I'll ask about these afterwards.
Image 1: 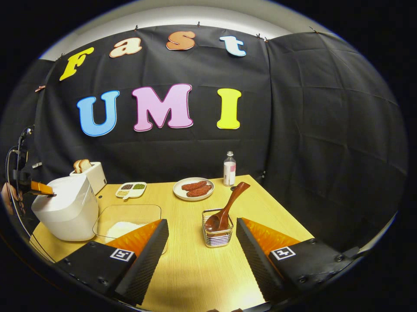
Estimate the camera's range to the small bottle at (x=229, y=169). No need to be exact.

26 inches.

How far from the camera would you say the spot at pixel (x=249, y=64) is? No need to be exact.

33 inches.

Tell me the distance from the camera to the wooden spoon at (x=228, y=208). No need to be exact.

14 inches.

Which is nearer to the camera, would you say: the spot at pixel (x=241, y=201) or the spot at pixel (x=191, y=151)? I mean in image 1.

The spot at pixel (x=241, y=201).

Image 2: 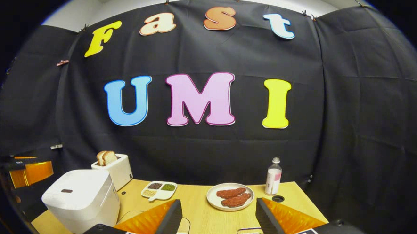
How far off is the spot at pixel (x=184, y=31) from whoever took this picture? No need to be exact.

29 inches.

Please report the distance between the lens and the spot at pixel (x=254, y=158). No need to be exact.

31 inches.

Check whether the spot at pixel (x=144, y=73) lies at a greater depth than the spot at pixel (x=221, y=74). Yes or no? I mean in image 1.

No.

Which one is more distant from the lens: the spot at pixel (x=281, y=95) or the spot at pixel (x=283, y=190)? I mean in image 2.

The spot at pixel (x=281, y=95).

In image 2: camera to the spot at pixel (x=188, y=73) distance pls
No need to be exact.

30 inches.

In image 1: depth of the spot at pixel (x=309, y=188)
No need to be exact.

27 inches.

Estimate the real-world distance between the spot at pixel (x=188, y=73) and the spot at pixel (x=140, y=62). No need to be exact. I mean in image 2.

12 inches.

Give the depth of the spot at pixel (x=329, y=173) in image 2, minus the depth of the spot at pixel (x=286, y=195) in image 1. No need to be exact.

-9 inches.

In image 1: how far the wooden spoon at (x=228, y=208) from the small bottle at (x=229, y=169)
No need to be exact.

13 inches.

